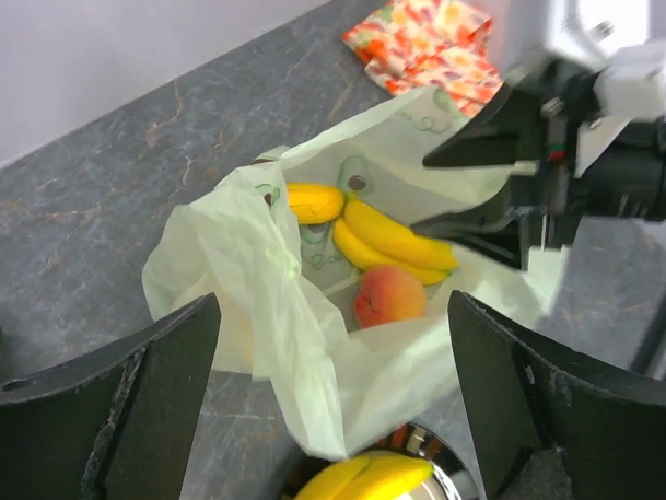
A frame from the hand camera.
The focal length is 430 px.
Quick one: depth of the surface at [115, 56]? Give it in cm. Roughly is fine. It's roughly 47 centimetres from the lens.
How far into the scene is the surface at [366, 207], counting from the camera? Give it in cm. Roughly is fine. Looks like 50 centimetres.
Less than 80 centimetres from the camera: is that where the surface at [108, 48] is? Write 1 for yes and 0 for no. 1
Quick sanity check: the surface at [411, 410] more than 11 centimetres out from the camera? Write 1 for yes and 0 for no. 1
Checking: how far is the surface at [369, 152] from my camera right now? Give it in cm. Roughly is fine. I'd say 49 centimetres.
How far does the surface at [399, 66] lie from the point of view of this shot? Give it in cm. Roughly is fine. 61 centimetres from the camera.
